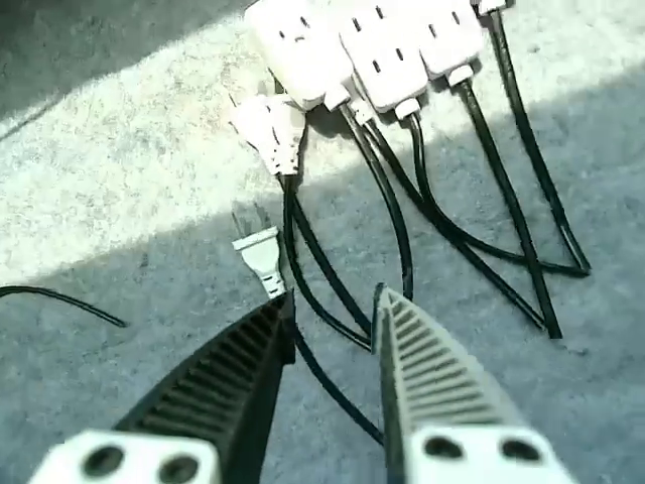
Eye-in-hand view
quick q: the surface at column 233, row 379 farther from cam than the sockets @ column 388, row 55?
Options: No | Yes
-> No
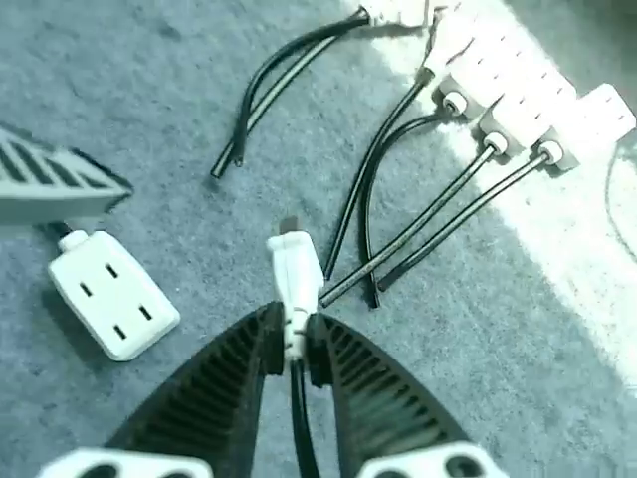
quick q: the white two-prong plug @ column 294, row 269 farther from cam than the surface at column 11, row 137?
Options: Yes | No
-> Yes
